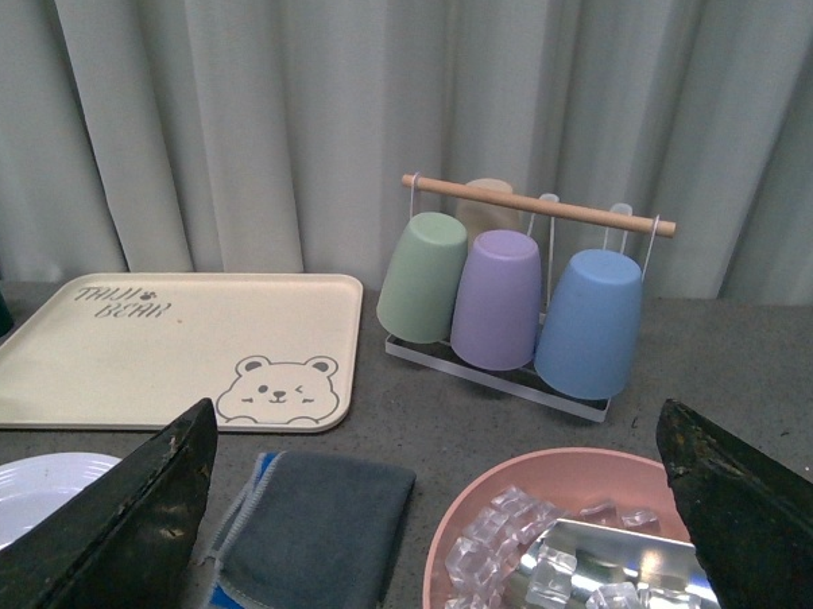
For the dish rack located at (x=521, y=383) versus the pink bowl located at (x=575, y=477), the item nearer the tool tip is the pink bowl.
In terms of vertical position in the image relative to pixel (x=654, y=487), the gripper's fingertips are further up.
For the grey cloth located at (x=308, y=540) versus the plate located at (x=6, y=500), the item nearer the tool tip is the grey cloth.
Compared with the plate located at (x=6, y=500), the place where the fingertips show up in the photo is higher.
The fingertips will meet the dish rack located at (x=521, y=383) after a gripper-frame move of 12.2 cm to the right, 25.7 cm down and 31.9 cm forward.
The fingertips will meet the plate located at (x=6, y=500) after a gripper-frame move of 28.5 cm to the left, 25.8 cm down and 18.4 cm forward.
